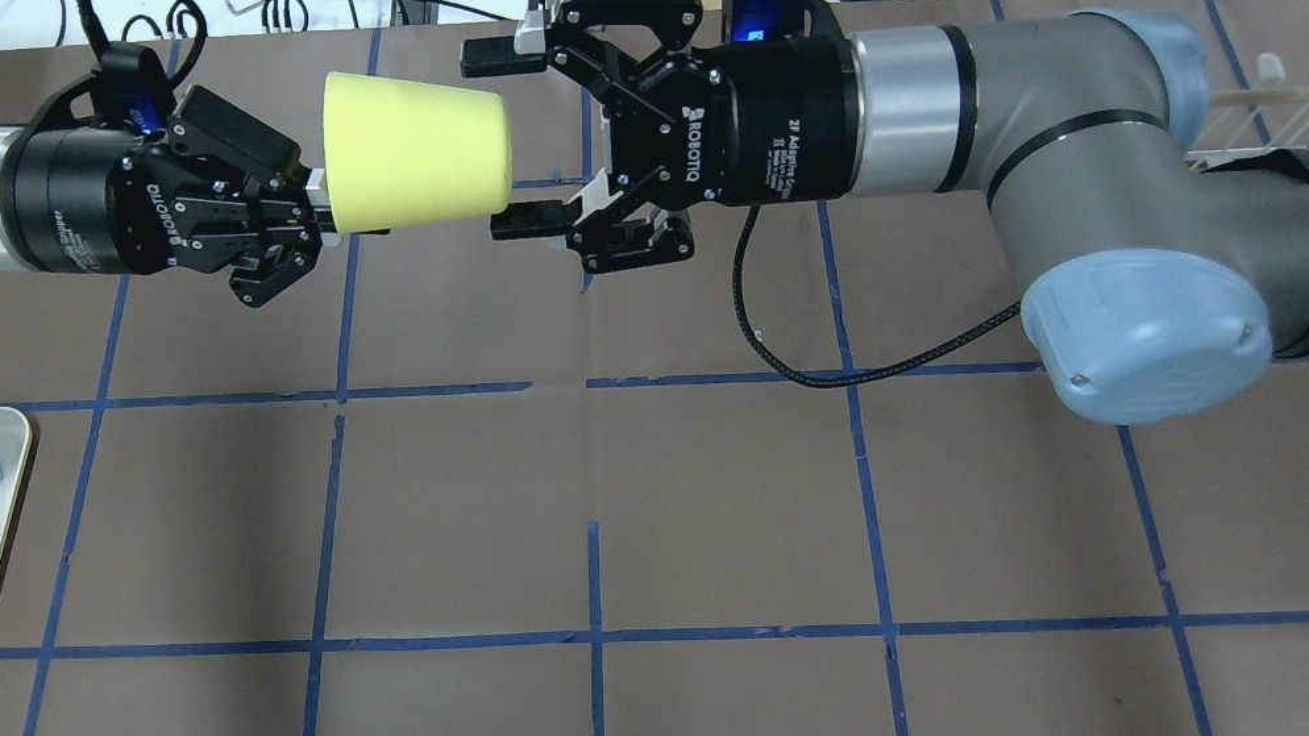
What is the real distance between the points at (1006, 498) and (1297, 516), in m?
0.247
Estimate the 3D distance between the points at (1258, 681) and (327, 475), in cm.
80.9
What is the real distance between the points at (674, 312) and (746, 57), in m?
0.508
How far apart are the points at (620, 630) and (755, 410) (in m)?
0.241
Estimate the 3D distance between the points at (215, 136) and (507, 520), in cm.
47.4
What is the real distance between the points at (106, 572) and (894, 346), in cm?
76.0
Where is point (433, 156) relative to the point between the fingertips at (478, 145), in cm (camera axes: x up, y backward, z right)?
-0.9, 1.4, -1.9
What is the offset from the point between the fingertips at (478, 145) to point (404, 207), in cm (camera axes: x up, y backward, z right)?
-3.0, 0.1, -3.5
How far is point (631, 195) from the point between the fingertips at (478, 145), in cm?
7.7
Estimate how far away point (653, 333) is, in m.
0.903
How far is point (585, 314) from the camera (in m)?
0.916
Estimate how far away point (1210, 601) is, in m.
0.770
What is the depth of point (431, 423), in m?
0.873
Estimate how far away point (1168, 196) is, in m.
0.350
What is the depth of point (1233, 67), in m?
0.983
